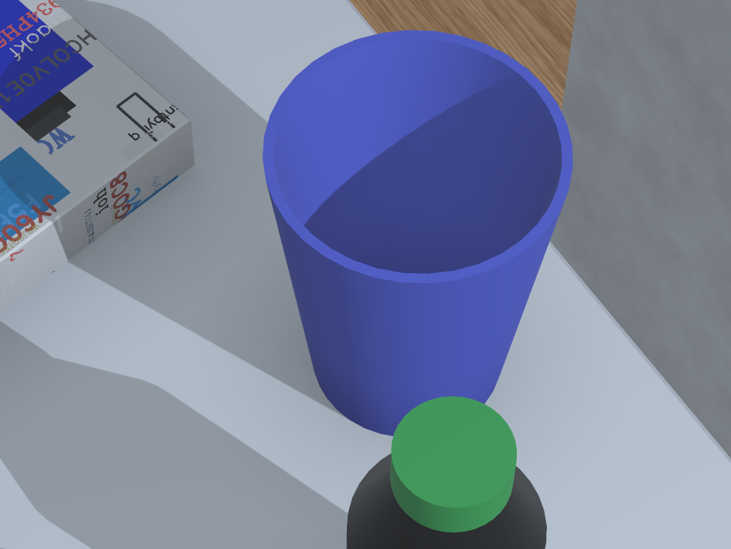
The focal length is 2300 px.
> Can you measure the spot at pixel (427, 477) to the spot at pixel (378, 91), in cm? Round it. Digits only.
15
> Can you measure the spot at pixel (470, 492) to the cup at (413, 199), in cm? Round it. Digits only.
17
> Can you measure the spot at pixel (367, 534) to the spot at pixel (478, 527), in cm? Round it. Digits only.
3
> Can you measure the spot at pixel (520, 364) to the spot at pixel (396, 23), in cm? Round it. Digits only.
119
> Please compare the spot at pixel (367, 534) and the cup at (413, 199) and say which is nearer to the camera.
spot at pixel (367, 534)
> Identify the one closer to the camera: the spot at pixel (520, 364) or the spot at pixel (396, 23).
spot at pixel (520, 364)
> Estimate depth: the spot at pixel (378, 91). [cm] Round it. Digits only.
66
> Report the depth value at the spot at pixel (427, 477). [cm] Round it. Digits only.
54
